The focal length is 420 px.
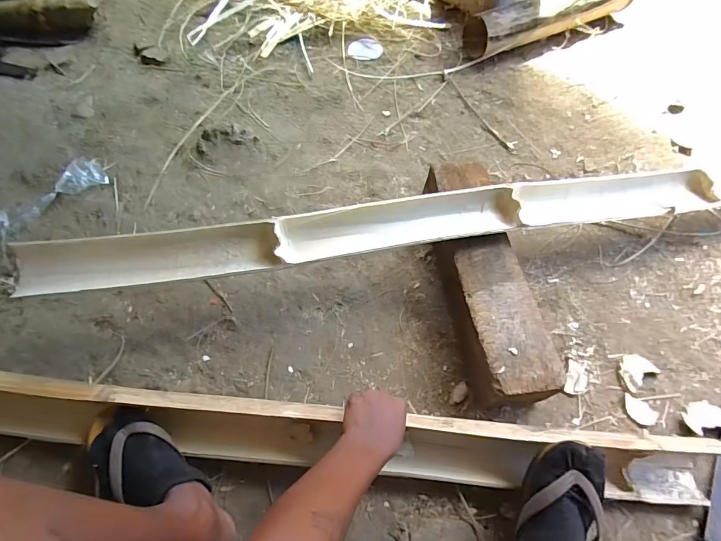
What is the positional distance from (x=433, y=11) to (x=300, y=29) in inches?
15.41

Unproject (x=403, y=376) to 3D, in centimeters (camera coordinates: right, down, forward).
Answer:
(7.0, 17.9, 71.5)

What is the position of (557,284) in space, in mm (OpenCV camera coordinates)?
(360, 26, 806)

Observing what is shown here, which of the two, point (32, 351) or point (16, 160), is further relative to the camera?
point (16, 160)

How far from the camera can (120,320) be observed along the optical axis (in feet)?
2.300

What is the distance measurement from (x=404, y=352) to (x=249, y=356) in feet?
0.876

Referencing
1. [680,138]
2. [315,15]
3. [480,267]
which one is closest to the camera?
[480,267]

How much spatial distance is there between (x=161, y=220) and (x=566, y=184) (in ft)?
2.491

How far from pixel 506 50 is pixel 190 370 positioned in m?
1.046

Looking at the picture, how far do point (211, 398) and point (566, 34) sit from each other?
1.208 m

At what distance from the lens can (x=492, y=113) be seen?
1.018 meters

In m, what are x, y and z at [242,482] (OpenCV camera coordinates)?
(-0.178, 0.317, 0.607)

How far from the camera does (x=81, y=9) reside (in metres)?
1.079

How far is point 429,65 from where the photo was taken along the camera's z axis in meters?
1.106

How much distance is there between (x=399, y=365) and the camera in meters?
0.723

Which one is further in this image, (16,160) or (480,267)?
(16,160)

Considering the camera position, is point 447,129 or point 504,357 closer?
point 504,357

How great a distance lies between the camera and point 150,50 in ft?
3.508

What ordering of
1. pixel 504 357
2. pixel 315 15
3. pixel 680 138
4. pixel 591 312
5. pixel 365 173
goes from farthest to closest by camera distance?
1. pixel 315 15
2. pixel 680 138
3. pixel 365 173
4. pixel 591 312
5. pixel 504 357

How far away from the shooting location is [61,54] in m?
1.039

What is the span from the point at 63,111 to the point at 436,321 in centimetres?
97.1

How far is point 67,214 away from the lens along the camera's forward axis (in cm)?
80.3

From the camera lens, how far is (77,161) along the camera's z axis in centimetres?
85.5
